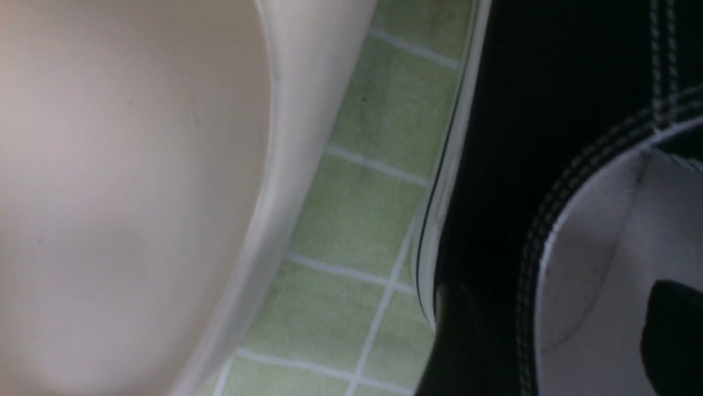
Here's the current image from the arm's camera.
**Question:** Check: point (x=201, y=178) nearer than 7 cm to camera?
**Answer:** nope

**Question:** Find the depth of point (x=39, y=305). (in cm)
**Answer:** approx. 14.9 cm

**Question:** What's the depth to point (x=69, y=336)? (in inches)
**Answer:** approx. 6.0 in

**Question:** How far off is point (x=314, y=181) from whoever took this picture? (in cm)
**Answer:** approx. 17.2 cm

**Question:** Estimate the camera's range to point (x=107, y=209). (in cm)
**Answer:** approx. 14.8 cm

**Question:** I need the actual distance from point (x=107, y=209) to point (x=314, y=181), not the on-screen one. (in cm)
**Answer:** approx. 6.4 cm

